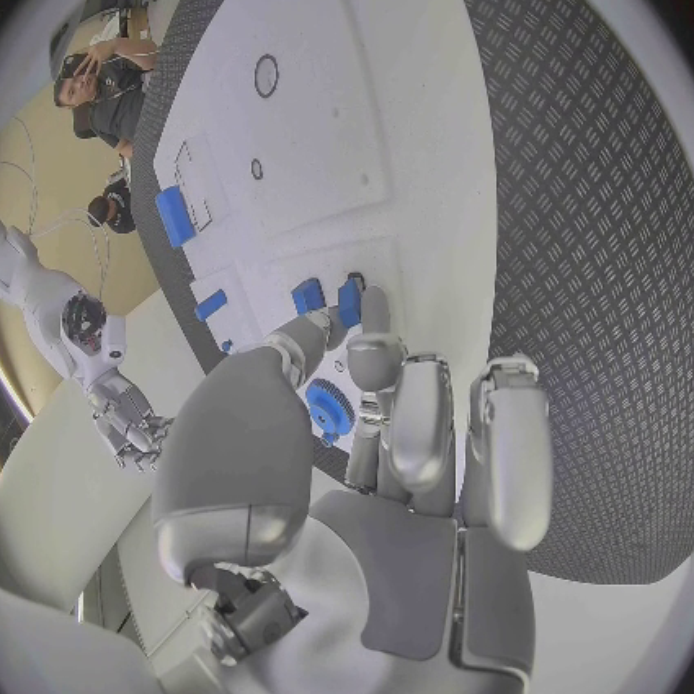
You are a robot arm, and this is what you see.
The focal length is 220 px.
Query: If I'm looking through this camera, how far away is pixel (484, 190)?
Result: approx. 78 millimeters
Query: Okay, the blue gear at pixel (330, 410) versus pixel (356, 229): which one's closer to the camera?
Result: pixel (356, 229)
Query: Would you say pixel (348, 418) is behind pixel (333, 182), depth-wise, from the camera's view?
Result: yes
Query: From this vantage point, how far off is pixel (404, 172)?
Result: approx. 92 millimeters
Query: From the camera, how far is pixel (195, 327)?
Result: approx. 427 millimeters
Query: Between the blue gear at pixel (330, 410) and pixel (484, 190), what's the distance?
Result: approx. 194 millimeters
